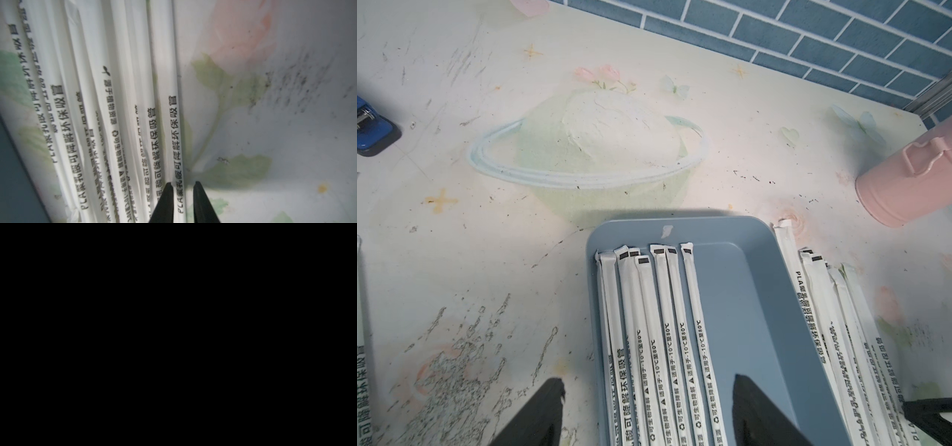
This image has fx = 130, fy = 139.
How far apart are the fingertips and the outermost straw located at (x=175, y=119)? Round it.
Answer: Distance is 2 inches.
